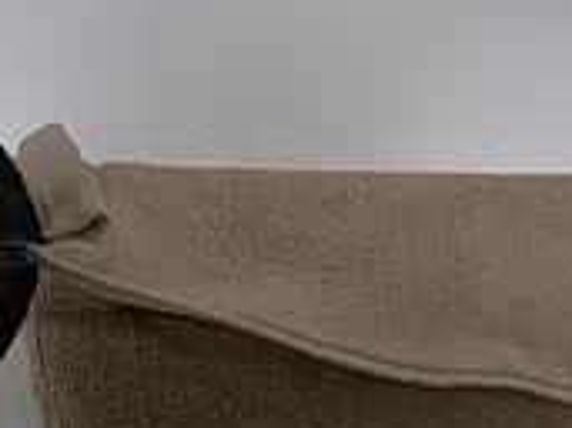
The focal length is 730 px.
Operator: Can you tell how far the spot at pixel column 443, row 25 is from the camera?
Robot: The spot at pixel column 443, row 25 sits about 15.1 inches away.
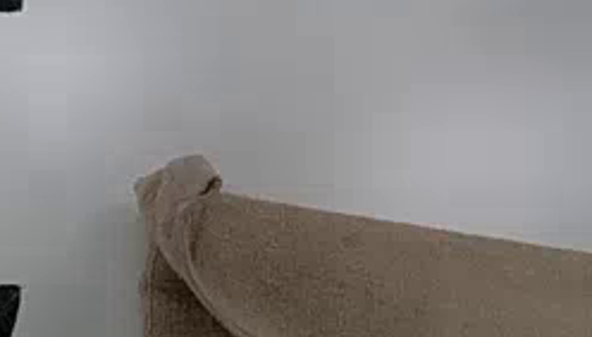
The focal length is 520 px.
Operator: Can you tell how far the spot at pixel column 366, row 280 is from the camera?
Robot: The spot at pixel column 366, row 280 sits about 12.2 inches away.
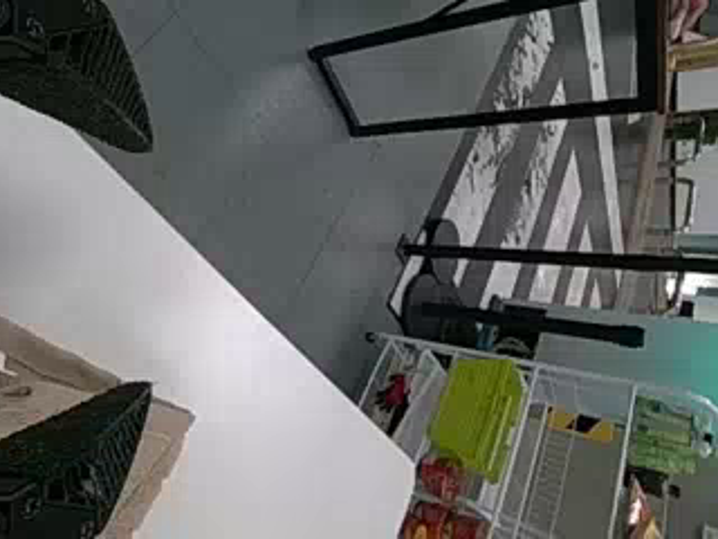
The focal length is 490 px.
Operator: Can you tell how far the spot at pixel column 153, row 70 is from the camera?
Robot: The spot at pixel column 153, row 70 sits about 44.3 inches away.
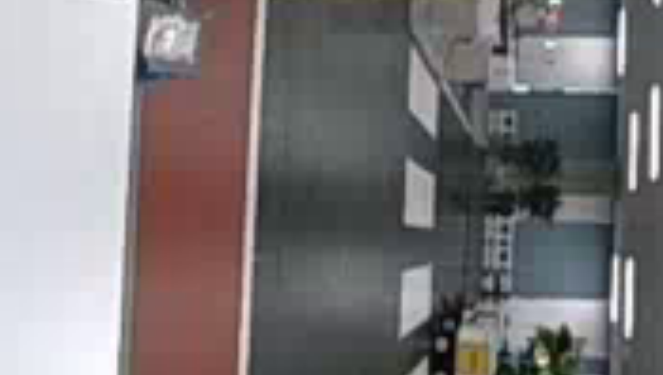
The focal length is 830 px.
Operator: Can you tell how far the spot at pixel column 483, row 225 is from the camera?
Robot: The spot at pixel column 483, row 225 sits about 328.1 inches away.
